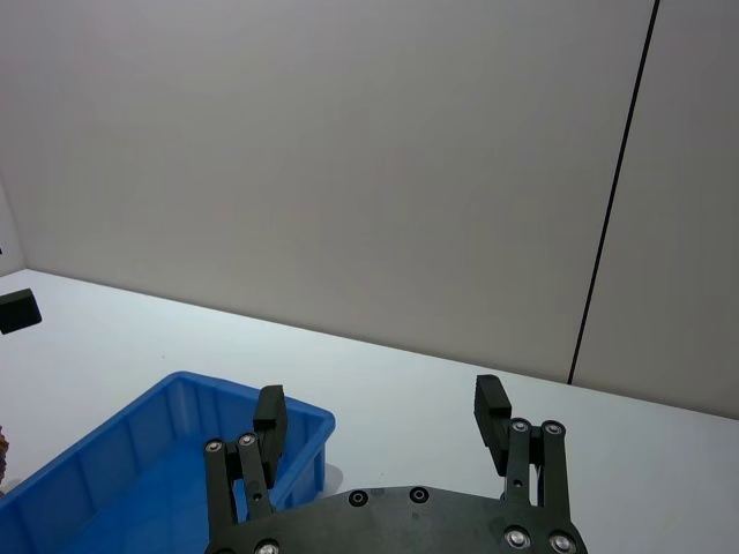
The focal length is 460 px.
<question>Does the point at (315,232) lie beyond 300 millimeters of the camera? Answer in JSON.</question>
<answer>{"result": true}</answer>
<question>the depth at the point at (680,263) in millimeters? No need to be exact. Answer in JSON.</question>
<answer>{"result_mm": 467}</answer>
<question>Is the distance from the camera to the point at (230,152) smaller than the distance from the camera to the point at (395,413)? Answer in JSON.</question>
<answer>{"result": false}</answer>
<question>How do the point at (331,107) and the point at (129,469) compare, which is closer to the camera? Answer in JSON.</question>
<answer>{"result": "point at (129,469)"}</answer>
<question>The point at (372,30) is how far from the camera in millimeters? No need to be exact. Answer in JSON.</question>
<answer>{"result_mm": 498}</answer>
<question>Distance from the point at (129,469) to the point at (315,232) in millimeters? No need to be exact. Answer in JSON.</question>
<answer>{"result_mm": 346}</answer>
